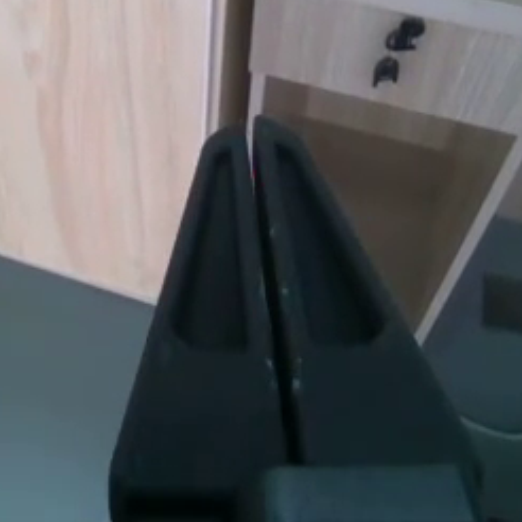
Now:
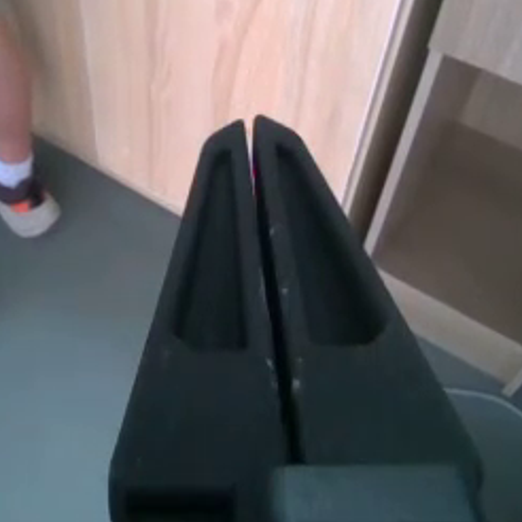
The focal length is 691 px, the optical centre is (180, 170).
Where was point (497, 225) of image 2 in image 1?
[358, 214]
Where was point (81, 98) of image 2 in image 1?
out of view
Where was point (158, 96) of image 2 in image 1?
out of view
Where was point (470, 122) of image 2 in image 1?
[314, 115]
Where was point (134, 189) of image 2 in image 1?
out of view
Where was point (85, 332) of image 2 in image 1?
out of view
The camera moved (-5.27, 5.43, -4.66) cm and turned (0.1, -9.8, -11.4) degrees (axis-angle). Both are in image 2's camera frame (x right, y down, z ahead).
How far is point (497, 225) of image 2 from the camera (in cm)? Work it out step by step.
Same point in image 1: (358, 214)
Lens distortion: small
Without the rotation = (358, 214) rotated by (-0.1, 9.8, 11.4) degrees = (477, 267)
Shift in y = 267 - 225 = 42 px
Pixels from centre = 267 - 170 = 97 px
Depth = (focal length × move down - pixels from centre × move ahead) / shift = (691 × 5.43 - 97 × (-4.66)) / 42 = (3752.13 - (-452.02)) / 42 = 4204.15 / 42 = 100.1 cm
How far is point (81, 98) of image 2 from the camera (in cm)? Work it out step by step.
Same point in image 1: out of view, so can't triangulate
Depth by eye ≈ 102.4 cm
